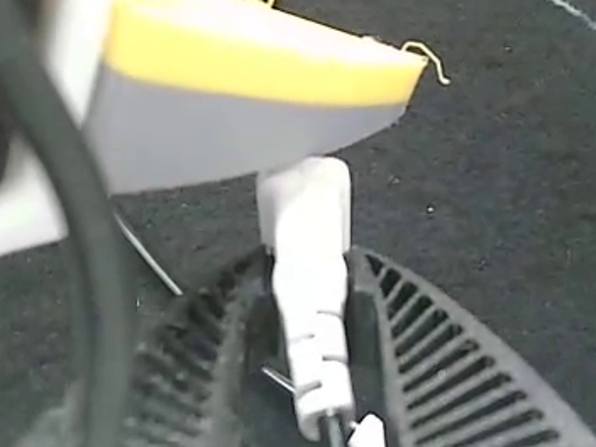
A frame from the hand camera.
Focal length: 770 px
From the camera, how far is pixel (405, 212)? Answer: 10.2 in.
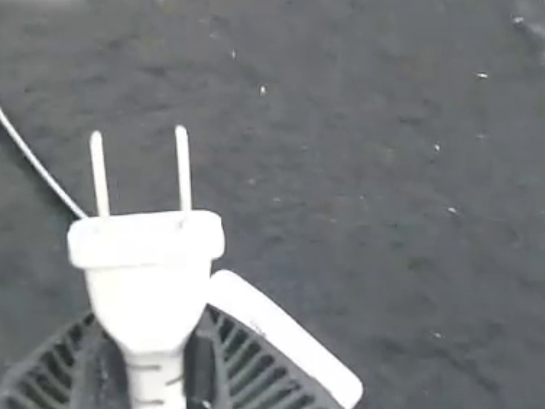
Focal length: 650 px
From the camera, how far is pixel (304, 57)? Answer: 9.3 in.
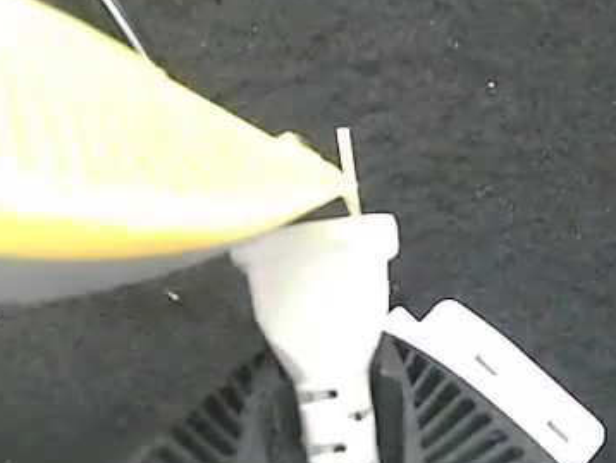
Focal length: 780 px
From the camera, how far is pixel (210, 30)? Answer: 8.8 in.
